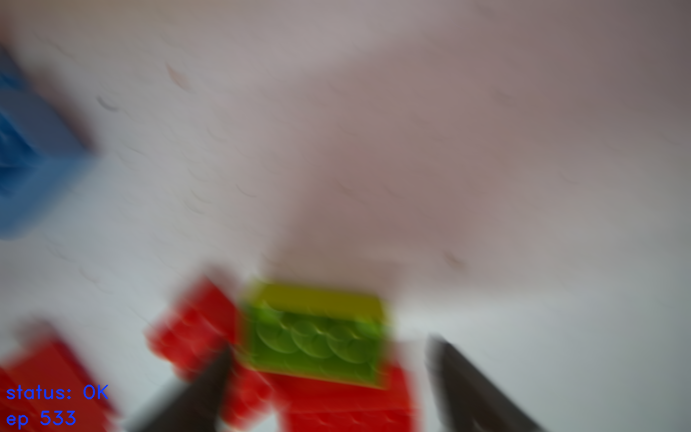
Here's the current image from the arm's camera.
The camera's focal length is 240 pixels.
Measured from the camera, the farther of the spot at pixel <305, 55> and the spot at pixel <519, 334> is the spot at pixel <519, 334>.
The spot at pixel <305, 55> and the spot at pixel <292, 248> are 82 millimetres apart.
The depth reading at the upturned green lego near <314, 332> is 114 millimetres.
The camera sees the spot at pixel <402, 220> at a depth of 115 millimetres.
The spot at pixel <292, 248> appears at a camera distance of 122 millimetres.
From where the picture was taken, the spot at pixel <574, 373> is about 126 millimetres away.
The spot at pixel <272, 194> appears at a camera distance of 117 millimetres.
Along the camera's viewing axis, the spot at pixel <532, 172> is 107 millimetres out.
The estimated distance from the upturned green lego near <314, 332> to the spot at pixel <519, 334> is 105 millimetres.
